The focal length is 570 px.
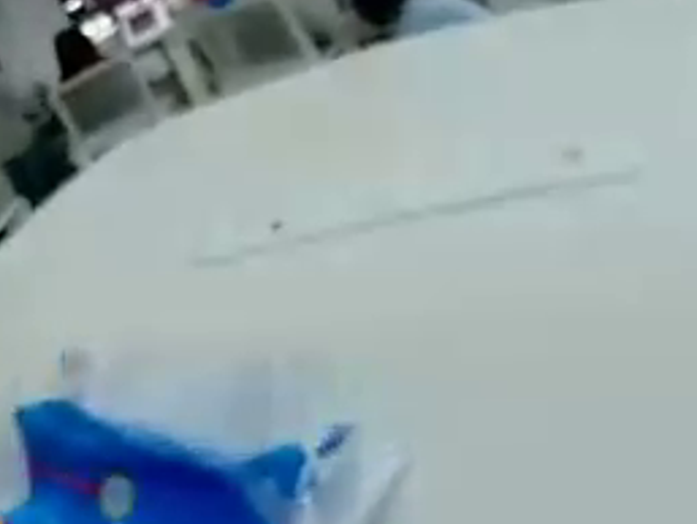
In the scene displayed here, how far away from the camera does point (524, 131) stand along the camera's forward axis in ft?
1.29

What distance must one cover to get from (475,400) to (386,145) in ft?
0.96

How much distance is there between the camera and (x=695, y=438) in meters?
0.15

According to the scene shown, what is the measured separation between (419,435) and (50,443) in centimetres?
13.4

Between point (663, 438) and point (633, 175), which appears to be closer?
point (663, 438)

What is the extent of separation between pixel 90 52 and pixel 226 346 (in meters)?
2.92

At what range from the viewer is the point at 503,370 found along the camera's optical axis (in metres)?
0.21

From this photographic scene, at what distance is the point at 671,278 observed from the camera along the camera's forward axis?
0.712 ft

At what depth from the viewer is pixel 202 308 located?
13.12 inches

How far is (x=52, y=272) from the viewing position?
50.5 centimetres

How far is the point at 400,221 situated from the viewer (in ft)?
1.12

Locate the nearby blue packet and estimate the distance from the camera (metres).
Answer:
[145,511], 0.163 metres

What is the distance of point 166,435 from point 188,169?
19.29 inches

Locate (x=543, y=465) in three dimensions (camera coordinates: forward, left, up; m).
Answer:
(0.167, -0.063, -0.062)

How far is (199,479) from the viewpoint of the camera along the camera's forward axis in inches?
6.30

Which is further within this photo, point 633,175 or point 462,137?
point 462,137

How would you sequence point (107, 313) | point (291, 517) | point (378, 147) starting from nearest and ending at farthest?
point (291, 517)
point (107, 313)
point (378, 147)

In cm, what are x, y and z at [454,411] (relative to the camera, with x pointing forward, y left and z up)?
(20.0, -3.9, -5.2)
